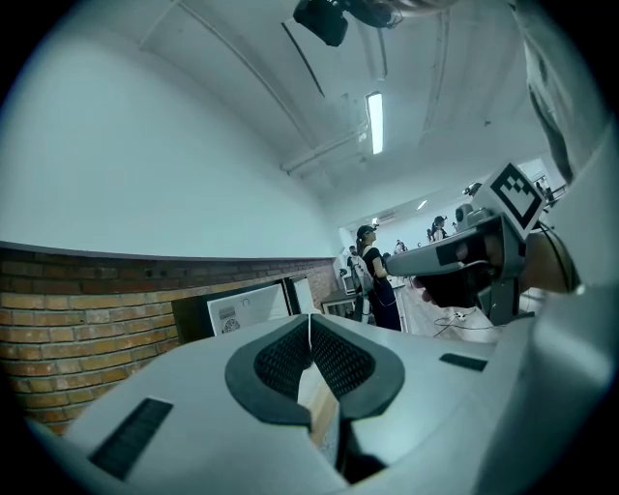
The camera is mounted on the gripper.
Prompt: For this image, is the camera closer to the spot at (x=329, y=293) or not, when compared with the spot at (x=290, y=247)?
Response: No

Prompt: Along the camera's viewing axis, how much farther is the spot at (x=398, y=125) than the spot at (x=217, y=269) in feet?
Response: 4 feet

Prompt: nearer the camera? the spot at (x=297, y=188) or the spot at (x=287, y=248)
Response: The spot at (x=287, y=248)

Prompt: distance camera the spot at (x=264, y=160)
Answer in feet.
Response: 5 feet

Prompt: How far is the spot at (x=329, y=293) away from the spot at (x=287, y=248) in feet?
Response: 5 feet

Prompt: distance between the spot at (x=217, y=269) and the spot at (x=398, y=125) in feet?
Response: 11 feet

